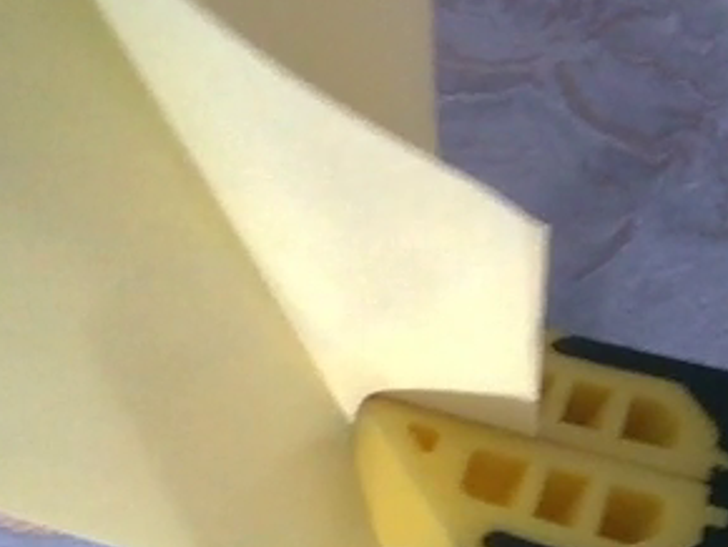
Operator: Note to self: check how much farther pixel (x=566, y=81) is from the camera than pixel (x=41, y=181). Round it.
Robot: 7 cm
Operator: Pixel (x=586, y=314) from pixel (x=124, y=56), distance? Round it.
Robot: 13 cm
Operator: How far is pixel (x=124, y=56) from where the picture was taken? Round it.
Robot: 14 cm
Operator: distance camera pixel (x=586, y=314)
Round it.
Robot: 23 cm
Operator: Pixel (x=591, y=267) or pixel (x=36, y=284): which one is nearer the camera?
Robot: Pixel (x=36, y=284)
Operator: Report the point-to-point distance between pixel (x=566, y=81) and pixel (x=36, y=284). Round it.
Robot: 12 cm
